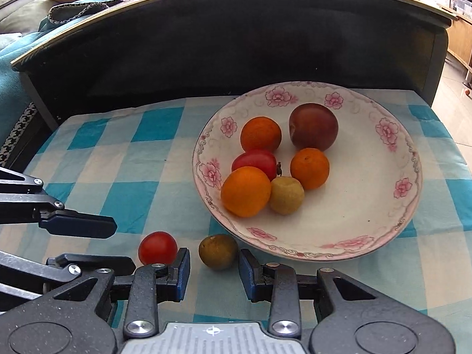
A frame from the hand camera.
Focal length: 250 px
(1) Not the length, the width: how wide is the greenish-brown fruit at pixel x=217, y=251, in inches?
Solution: 1.0 in
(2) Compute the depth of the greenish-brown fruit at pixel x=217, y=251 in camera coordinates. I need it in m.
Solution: 0.157 m
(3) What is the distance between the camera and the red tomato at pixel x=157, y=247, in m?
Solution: 0.150 m
